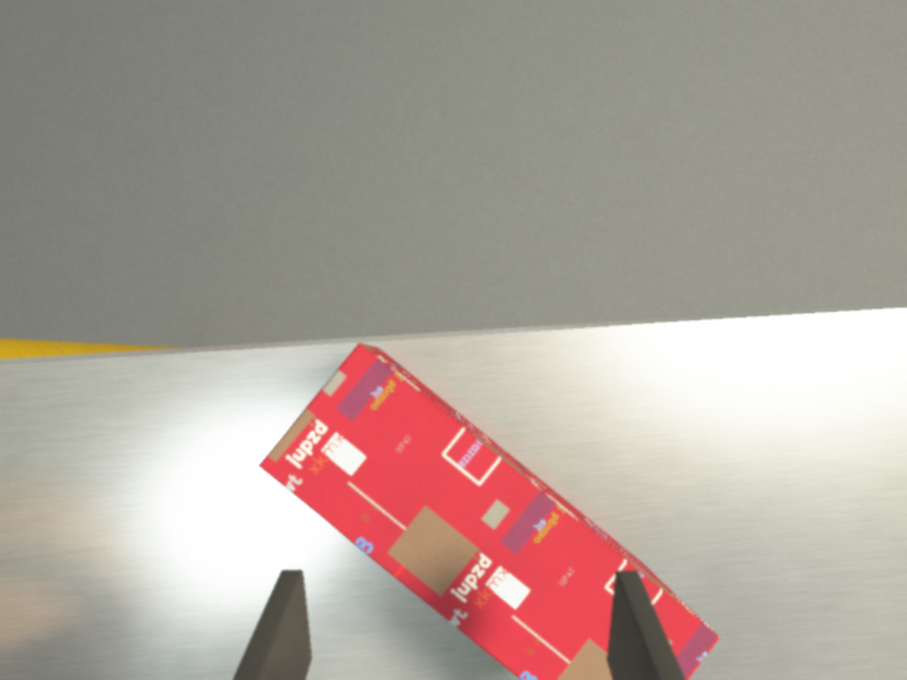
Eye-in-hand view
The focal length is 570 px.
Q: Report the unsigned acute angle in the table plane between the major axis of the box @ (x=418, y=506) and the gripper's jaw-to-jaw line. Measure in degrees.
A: 39
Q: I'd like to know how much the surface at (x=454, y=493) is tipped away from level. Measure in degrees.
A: 0
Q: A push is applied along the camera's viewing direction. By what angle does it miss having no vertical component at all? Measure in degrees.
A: 87
